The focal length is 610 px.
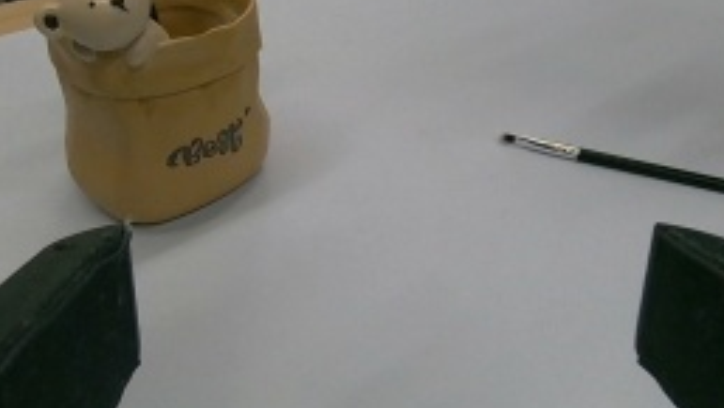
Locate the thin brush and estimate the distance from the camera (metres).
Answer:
(683, 178), 0.290 metres

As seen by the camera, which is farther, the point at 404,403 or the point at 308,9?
the point at 308,9

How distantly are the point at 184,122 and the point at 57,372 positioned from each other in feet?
0.546

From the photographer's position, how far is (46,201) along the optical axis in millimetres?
255

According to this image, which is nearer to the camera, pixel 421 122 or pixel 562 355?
pixel 562 355

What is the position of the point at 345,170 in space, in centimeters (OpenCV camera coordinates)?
(-0.8, -1.5, 28.4)

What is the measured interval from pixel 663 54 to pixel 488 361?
0.266 m

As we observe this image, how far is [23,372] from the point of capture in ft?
0.201

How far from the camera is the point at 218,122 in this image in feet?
0.765

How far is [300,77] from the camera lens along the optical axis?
1.123 feet

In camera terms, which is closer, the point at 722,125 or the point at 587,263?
the point at 587,263

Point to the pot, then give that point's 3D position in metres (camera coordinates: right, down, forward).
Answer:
[161,105], at (-0.072, -0.035, 0.216)

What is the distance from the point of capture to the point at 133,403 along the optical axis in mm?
189

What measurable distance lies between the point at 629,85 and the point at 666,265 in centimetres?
29.1

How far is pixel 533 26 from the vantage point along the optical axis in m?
0.404

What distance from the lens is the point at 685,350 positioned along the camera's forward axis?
91 millimetres

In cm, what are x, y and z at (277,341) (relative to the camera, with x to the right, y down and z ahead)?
(-3.0, 4.8, 21.0)

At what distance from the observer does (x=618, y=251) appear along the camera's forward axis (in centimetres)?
25.4

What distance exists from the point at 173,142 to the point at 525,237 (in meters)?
0.146
